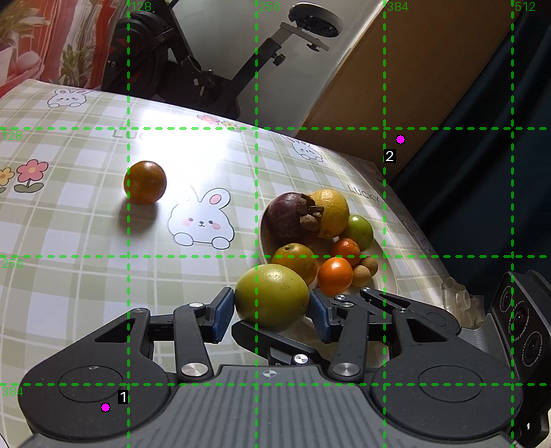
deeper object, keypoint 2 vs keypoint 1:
keypoint 2
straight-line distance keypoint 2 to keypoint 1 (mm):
775
